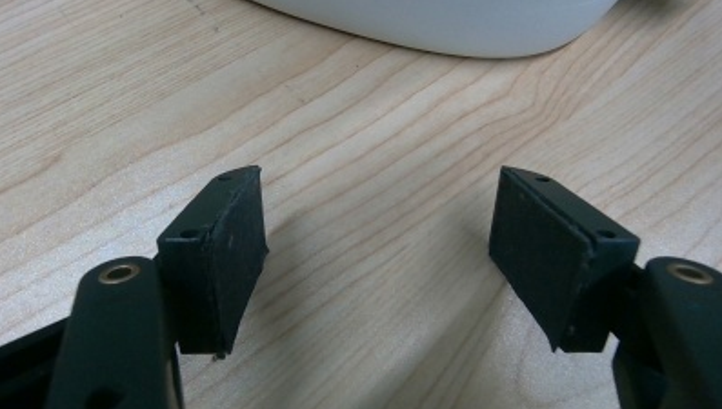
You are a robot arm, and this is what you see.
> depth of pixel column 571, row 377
9.4cm.
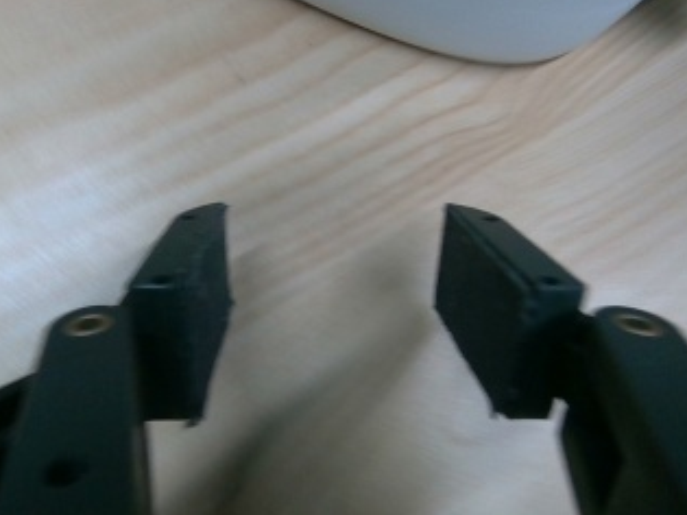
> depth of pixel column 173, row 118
11.9cm.
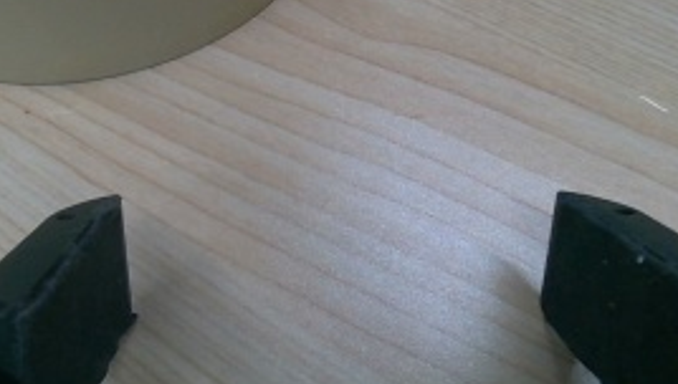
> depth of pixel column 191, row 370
9.5cm.
